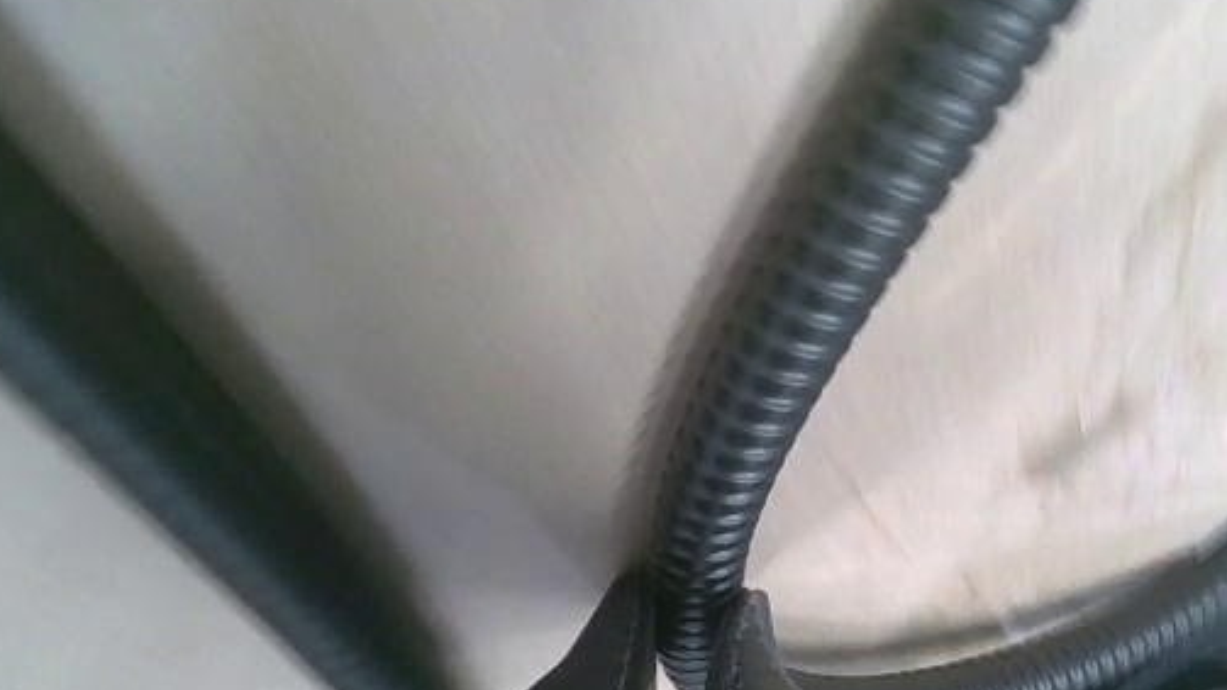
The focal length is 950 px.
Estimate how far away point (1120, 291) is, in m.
0.133
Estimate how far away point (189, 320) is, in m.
0.091
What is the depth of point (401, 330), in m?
0.099
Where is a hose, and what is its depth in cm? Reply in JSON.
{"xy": [45, 303], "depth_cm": 7.8}
